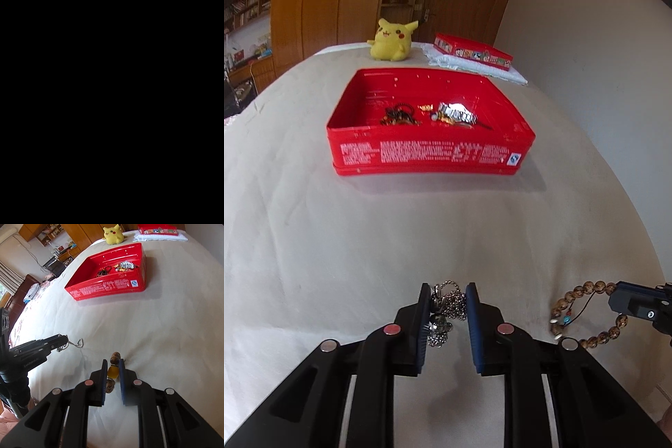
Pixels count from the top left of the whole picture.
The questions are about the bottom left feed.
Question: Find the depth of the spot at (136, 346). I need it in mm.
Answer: roughly 198 millimeters

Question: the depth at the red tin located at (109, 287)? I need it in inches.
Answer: roughly 10.3 inches

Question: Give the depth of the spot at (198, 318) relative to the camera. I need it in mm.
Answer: roughly 165 millimeters

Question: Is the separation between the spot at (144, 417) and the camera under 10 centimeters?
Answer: yes

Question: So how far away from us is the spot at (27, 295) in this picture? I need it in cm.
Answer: roughly 161.4 centimeters

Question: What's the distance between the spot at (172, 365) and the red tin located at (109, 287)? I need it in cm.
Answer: roughly 23.6 centimeters

